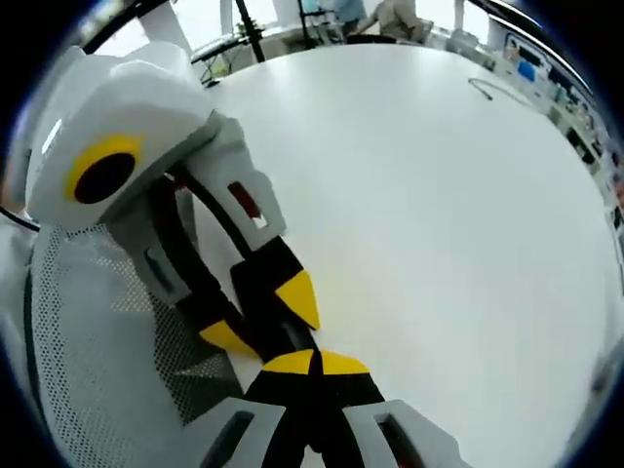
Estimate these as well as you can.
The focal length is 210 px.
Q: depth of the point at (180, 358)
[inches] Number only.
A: 5.6
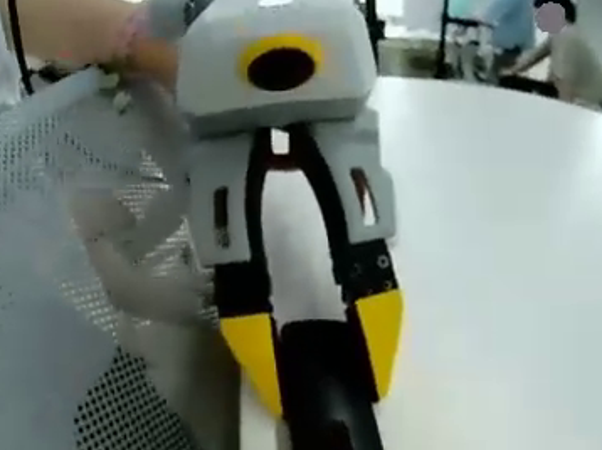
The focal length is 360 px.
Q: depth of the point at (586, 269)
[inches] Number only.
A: 8.1
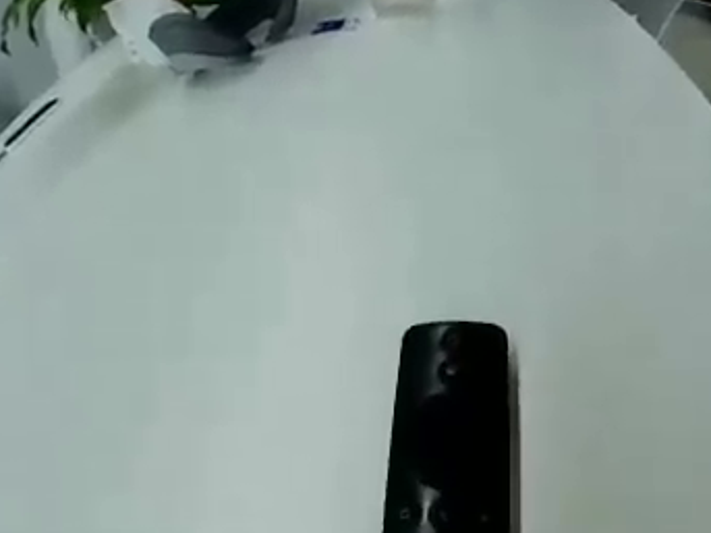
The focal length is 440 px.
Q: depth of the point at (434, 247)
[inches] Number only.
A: 7.7
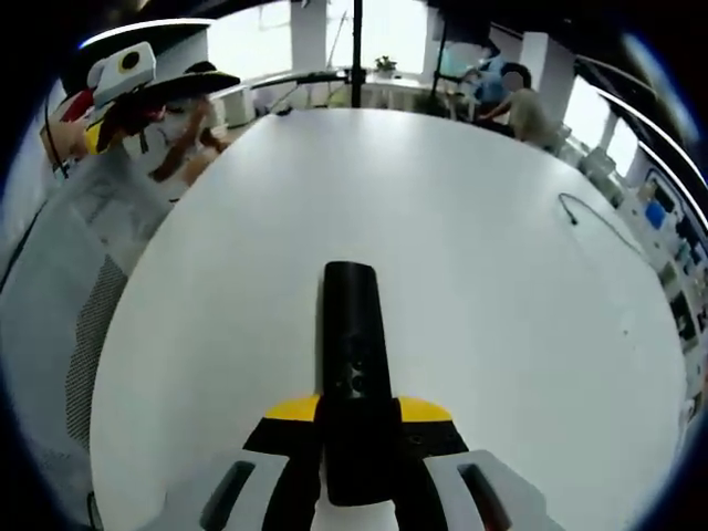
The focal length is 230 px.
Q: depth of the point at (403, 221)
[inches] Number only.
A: 8.6
